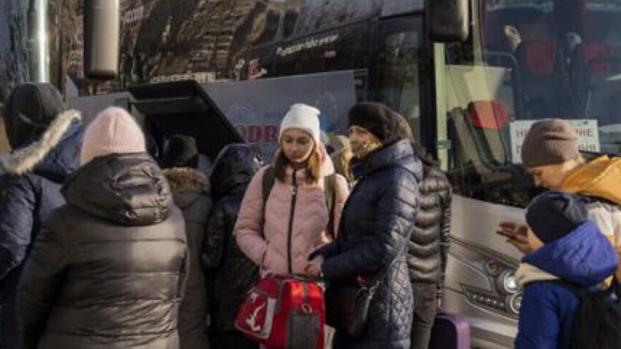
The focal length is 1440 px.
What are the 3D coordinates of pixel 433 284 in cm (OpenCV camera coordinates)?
(61, 55, 716)

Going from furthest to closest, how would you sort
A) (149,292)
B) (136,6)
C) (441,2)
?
(136,6), (441,2), (149,292)

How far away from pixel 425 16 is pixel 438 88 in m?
0.48

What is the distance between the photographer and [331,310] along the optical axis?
6.50 meters

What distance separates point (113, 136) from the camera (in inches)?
174

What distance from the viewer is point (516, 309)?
797 cm

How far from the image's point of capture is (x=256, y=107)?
452 inches

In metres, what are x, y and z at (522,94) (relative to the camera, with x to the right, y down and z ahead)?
(1.19, -0.45, 8.18)

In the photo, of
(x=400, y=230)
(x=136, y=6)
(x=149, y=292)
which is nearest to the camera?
(x=149, y=292)

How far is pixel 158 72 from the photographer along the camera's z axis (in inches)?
575

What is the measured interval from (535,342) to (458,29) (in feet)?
10.3

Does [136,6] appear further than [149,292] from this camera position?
Yes

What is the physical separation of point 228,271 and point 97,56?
4.49 ft

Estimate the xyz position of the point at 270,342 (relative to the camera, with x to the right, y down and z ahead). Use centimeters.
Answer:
(-17, 74, 630)

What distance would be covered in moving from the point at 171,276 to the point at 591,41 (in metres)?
4.50

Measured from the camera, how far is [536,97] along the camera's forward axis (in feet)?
26.8

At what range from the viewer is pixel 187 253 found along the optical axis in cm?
456

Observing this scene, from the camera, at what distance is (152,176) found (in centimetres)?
438

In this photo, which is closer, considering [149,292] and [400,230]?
[149,292]

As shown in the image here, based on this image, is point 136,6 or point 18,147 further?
point 136,6

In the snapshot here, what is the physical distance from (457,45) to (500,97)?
41 cm

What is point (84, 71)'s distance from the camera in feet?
26.1

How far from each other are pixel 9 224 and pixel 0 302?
0.41m
